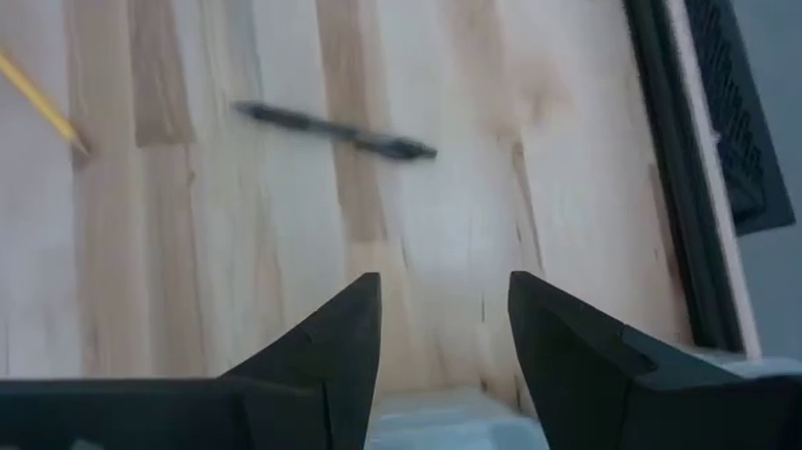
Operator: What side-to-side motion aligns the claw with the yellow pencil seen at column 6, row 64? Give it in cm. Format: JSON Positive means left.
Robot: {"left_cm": 28.1}
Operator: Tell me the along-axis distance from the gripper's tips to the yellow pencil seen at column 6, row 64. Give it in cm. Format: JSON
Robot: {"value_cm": 21.2}
